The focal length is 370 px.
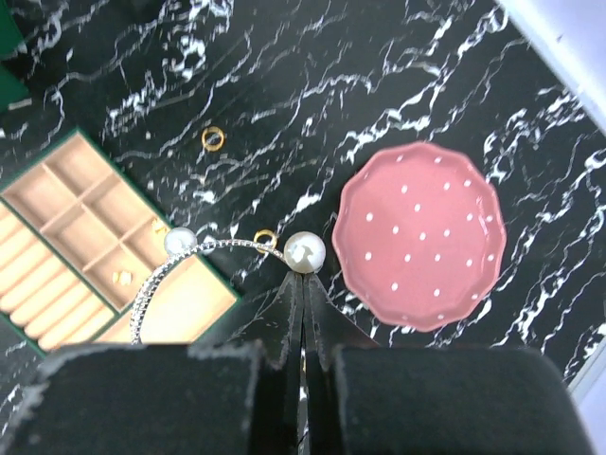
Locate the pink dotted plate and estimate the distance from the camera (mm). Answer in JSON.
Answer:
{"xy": [418, 234], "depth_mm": 404}

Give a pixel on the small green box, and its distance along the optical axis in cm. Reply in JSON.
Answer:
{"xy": [57, 194], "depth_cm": 33.6}

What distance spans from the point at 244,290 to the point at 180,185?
4.81 inches

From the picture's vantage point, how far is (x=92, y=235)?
13.47 inches

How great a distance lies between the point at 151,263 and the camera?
35.1 cm

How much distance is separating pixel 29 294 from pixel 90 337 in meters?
0.063

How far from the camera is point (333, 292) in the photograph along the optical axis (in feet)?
1.286

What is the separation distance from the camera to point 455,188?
41.4 centimetres

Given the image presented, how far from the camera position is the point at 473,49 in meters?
0.437

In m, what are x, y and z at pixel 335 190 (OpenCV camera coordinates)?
(0.031, -0.044, 0.397)

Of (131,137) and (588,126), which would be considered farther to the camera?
(588,126)

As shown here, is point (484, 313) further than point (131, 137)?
Yes

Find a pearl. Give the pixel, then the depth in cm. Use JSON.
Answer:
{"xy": [305, 250], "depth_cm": 13.5}

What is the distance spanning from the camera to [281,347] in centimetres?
7.8

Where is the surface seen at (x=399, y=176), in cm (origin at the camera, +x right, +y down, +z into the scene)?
(10.0, -5.9, 40.1)

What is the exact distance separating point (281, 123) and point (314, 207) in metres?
0.094

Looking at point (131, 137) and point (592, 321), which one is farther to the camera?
point (592, 321)

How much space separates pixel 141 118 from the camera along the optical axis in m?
0.360

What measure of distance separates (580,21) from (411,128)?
24.3 cm

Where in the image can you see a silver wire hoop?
(146, 293)

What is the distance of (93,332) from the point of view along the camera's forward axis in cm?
32.6
